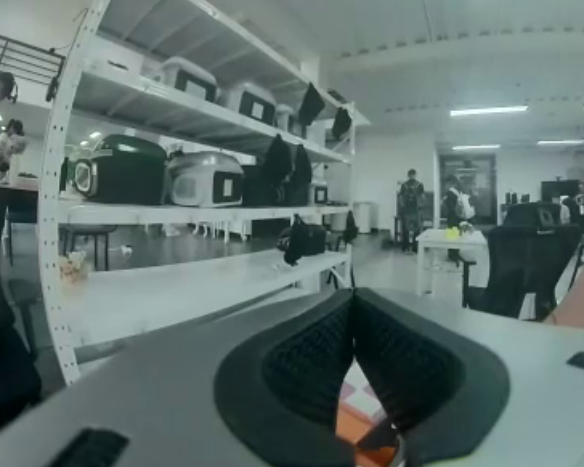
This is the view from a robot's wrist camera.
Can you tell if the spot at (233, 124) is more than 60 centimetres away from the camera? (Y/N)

Y

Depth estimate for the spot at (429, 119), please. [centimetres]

403.0

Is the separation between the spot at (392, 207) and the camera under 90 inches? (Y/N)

N

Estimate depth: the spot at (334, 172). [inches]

218.1

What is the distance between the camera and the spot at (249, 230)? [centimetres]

460.8

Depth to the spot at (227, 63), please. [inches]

47.4

